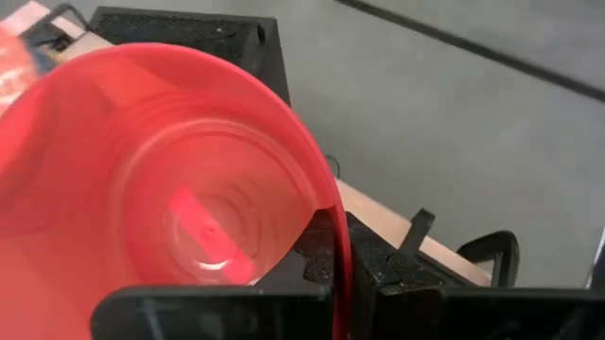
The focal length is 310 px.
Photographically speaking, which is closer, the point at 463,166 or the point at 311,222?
the point at 311,222

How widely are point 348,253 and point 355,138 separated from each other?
1.361 m

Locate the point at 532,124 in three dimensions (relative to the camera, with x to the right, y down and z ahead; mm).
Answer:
(1046, -218, 1395)

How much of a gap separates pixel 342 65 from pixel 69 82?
1.581 m

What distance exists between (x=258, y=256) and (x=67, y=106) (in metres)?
0.103

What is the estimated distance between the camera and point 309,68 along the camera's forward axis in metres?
1.584

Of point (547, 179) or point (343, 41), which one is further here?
point (343, 41)

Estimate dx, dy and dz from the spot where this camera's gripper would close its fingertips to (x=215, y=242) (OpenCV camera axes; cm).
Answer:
(-5.5, 1.6, 4.0)

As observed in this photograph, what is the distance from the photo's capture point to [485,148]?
1361 millimetres

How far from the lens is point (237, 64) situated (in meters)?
0.874

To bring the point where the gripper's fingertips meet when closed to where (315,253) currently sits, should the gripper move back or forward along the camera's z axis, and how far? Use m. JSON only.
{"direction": "back", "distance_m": 0.037}

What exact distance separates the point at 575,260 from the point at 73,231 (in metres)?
1.553

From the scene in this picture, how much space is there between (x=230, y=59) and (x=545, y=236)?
1.339 metres

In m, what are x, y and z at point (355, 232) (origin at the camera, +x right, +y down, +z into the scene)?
(0.014, 0.017, 0.084)

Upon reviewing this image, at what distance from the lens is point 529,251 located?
3.863 ft

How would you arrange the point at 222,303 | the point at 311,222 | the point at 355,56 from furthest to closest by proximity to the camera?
1. the point at 355,56
2. the point at 311,222
3. the point at 222,303

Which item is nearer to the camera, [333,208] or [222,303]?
[222,303]

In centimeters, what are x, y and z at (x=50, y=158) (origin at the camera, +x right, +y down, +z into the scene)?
(-10.8, -0.6, 12.8)

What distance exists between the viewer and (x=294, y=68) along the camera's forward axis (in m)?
1.588

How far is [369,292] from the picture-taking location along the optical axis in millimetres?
63

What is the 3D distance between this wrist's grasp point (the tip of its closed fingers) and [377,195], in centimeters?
123.6

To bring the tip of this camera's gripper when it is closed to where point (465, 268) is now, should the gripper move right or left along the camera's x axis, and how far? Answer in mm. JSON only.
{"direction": "right", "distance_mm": 179}

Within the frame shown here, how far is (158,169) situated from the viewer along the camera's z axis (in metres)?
0.148

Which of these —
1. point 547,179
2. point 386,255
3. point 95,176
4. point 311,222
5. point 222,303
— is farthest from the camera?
point 547,179

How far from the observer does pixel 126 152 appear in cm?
14.3

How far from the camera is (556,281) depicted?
1132mm

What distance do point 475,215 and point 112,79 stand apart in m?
1.382
